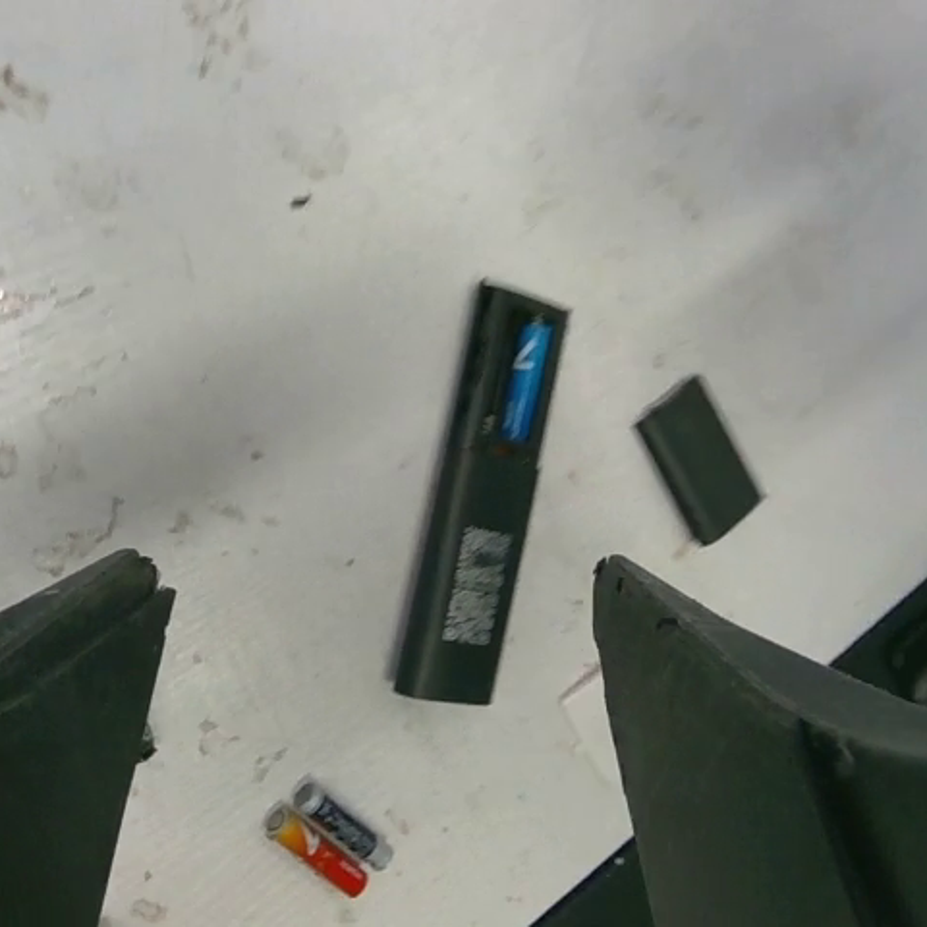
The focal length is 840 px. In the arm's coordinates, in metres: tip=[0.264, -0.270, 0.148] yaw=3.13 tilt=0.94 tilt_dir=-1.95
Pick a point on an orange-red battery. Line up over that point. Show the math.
Orange-red battery: pixel (288, 829)
Where the gripper would land: (205, 510)
Error right in the image ≈ 0.027 m
Error up in the image ≈ -0.110 m
Image right, in the arm's axes = (cos(yaw), sin(yaw)) = (cos(3.13), sin(3.13)) = (-1.000, 0.012)
Image up, in the arm's axes = (-sin(yaw), cos(yaw)) = (-0.012, -1.000)
Move = error right · image right + error up · image up = 0.027 · (-1.000, 0.012) + (-0.110) · (-0.012, -1.000) = (-0.026, 0.110) m
Target = tip + move = (0.264, -0.270) + (-0.026, 0.110) = (0.238, -0.160) m
Length of the move = √((-0.026)² + 0.110²) = 0.113 m
Already lined up (within 0.02 m)? 0.113 ≥ 0.02, so no
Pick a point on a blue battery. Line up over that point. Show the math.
Blue battery: pixel (539, 333)
Where the gripper would land: (205, 510)
Error right in the image ≈ 0.118 m
Error up in the image ≈ 0.062 m
Image right, in the arm's axes = (cos(yaw), sin(yaw)) = (cos(3.13), sin(3.13)) = (-1.000, 0.012)
Image up, in the arm's axes = (-sin(yaw), cos(yaw)) = (-0.012, -1.000)
Move = error right · image right + error up · image up = 0.118 · (-1.000, 0.012) + 0.062 · (-0.012, -1.000) = (-0.119, -0.061) m
Target = tip + move = (0.264, -0.270) + (-0.119, -0.061) = (0.145, -0.331) m
Length of the move = √((-0.119)² + (-0.061)²) = 0.134 m
Already lined up (within 0.02 m)? 0.134 ≥ 0.02, so no
